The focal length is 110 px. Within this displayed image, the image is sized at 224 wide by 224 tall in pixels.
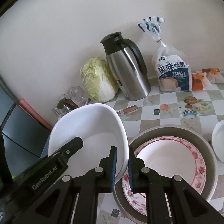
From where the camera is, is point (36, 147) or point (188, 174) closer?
point (188, 174)

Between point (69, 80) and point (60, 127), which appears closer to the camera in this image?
point (60, 127)

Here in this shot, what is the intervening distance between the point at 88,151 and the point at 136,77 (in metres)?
0.307

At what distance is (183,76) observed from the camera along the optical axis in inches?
11.04

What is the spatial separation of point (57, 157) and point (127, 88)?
36.0cm

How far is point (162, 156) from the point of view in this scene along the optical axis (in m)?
0.202

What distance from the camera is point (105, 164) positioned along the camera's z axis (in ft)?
0.283

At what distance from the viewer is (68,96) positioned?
65.5 cm

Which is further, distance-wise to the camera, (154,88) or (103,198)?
(154,88)

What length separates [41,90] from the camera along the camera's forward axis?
0.854 m

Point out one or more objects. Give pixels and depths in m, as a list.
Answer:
- plate (168, 162): 0.192 m

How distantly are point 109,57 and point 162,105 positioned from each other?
0.252m

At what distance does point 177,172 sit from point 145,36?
49.1 cm

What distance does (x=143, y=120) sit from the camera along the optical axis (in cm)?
34.6

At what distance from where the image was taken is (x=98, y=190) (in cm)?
6.0

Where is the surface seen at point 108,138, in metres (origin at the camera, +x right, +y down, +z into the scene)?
(-0.005, 0.041, 0.165)

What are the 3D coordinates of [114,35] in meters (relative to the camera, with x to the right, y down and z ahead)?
(0.003, -0.246, 0.276)

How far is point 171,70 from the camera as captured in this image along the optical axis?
29.1cm
